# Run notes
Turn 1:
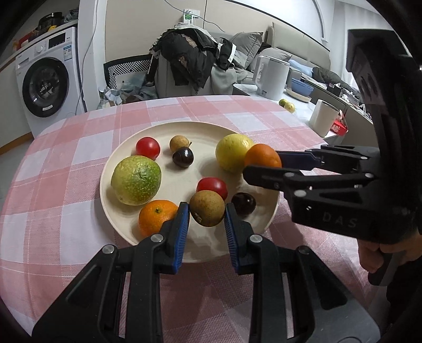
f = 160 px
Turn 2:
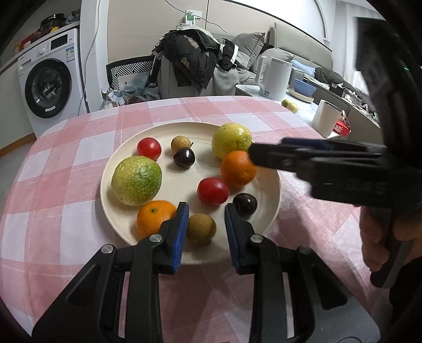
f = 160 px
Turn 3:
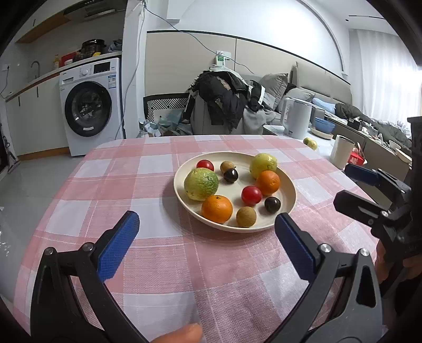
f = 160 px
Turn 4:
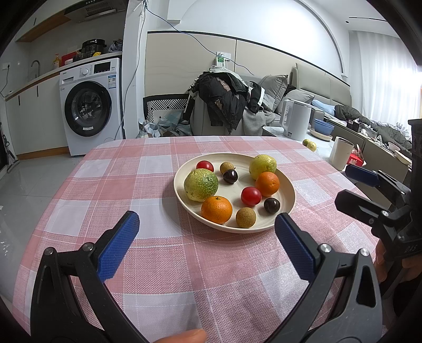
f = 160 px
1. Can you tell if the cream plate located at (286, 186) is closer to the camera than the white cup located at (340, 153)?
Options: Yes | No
Yes
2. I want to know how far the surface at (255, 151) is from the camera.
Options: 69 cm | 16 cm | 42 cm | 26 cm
42 cm
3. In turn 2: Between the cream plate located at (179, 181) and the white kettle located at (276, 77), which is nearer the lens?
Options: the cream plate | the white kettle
the cream plate
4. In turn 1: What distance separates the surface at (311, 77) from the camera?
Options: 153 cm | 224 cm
153 cm
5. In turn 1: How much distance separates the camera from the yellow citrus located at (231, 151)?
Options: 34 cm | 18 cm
18 cm
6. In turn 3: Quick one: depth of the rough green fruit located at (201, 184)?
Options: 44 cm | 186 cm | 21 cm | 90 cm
21 cm
